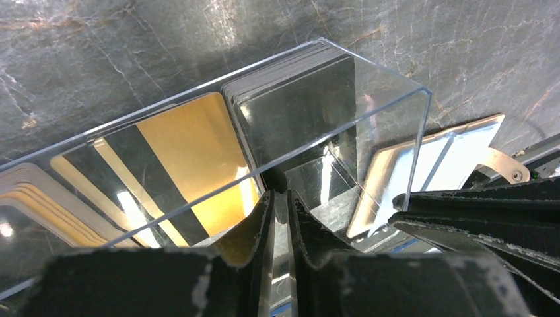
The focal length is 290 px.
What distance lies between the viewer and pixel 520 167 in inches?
12.39

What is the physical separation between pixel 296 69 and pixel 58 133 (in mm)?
98

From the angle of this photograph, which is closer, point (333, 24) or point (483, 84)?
point (333, 24)

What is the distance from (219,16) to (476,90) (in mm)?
211

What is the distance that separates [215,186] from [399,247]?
27.9 cm

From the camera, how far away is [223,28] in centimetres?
11.4

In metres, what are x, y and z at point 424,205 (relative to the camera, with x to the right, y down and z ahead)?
(0.067, 0.022, 0.136)

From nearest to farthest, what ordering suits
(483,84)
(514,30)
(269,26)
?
(269,26), (514,30), (483,84)

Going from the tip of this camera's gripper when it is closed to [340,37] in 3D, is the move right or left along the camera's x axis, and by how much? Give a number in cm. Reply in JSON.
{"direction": "right", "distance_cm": 3.0}

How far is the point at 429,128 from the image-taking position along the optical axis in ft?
0.749

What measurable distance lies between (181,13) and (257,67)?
0.038 metres

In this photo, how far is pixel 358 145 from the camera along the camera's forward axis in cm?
19.8

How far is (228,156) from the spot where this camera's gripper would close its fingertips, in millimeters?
33

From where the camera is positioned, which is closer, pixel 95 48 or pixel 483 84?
pixel 95 48

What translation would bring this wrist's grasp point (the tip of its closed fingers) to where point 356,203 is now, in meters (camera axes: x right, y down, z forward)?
(0.063, 0.019, 0.095)

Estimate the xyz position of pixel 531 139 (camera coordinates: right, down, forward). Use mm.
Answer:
(304, -25, 349)

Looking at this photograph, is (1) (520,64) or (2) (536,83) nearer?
(1) (520,64)

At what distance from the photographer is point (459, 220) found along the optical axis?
122mm

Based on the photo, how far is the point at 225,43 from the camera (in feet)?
0.386

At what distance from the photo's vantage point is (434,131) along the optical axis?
9.19 inches

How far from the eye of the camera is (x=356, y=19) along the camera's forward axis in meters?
0.139

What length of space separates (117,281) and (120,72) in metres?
0.099

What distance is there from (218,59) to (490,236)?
0.435 ft

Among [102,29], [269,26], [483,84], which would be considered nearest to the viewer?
[102,29]

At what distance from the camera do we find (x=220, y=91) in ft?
0.413

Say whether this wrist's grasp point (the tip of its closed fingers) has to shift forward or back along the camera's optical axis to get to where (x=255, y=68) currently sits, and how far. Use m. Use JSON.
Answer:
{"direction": "back", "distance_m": 0.020}

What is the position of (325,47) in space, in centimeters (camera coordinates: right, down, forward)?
(1.9, -5.1, 12.9)
